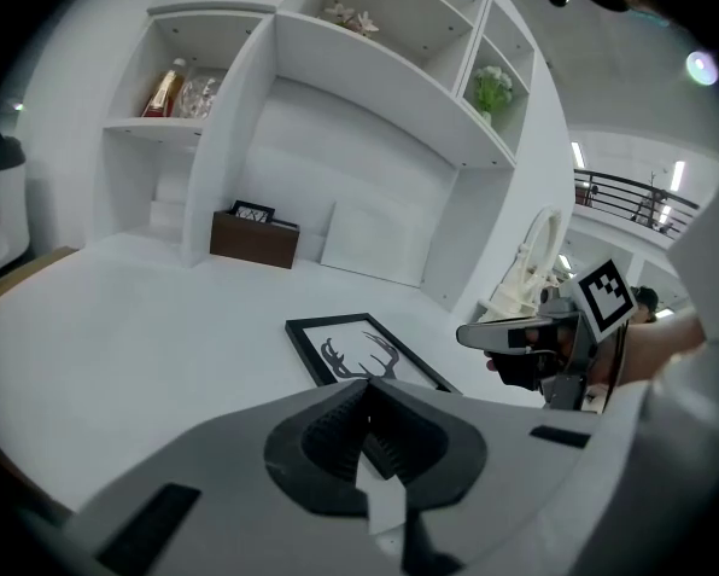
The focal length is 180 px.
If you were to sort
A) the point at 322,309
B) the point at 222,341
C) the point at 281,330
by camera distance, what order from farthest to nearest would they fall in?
1. the point at 322,309
2. the point at 281,330
3. the point at 222,341

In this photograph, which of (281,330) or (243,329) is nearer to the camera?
(243,329)

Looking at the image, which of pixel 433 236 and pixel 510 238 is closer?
pixel 433 236

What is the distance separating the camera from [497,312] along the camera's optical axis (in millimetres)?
907

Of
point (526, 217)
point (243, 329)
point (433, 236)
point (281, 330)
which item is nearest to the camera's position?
point (243, 329)

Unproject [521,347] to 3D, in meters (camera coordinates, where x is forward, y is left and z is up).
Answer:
(0.134, -0.154, -0.057)

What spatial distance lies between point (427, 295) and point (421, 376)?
0.474m

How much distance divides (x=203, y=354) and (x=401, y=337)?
0.294 metres

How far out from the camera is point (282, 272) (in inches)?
15.76

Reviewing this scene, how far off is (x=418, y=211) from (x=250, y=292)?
591mm

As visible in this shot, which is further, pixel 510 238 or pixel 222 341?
pixel 510 238

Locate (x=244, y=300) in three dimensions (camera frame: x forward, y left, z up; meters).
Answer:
(0.260, 0.181, -0.019)

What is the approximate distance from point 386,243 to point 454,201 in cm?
31.0

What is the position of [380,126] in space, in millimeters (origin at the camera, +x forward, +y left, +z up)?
(453, -63, 503)

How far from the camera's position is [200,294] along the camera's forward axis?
0.744ft

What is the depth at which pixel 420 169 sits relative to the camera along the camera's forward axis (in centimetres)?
55.1

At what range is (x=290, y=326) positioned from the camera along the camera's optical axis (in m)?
0.226

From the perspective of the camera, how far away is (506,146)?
1.126 feet

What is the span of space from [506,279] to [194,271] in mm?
1464

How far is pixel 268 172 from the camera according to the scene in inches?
16.82

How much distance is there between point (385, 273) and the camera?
0.635 m

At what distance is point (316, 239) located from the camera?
0.542m

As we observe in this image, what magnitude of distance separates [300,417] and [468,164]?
77.8 cm
